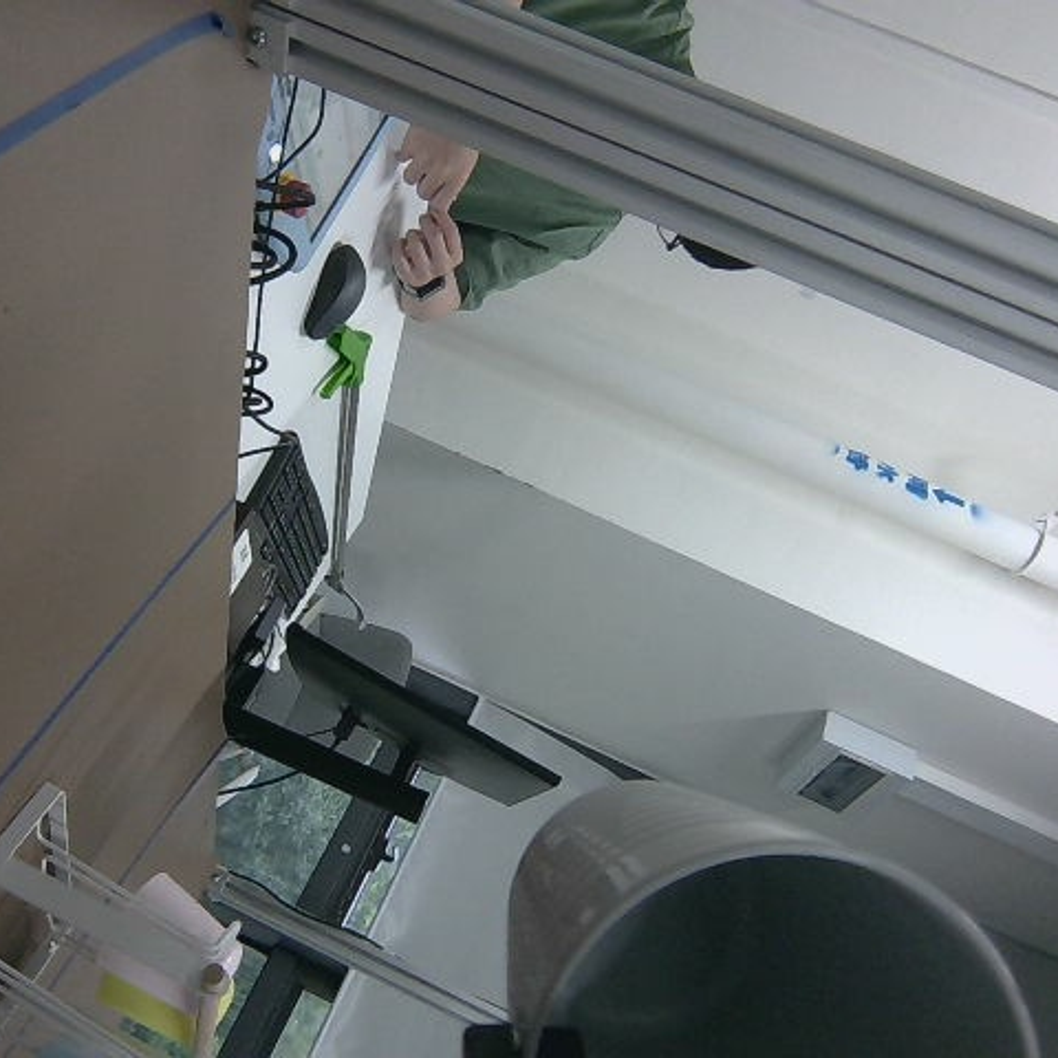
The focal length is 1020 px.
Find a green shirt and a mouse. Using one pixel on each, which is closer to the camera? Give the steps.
Green shirt: pixel (523, 225), depth ≈ 146.5 cm
Mouse: pixel (338, 296), depth ≈ 109.9 cm
Depths: 109.9 < 146.5
Closer: mouse
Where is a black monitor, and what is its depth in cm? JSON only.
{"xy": [439, 739], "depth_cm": 109.4}
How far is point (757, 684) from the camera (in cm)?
260.5
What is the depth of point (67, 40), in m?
0.393
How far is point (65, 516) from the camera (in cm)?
56.1
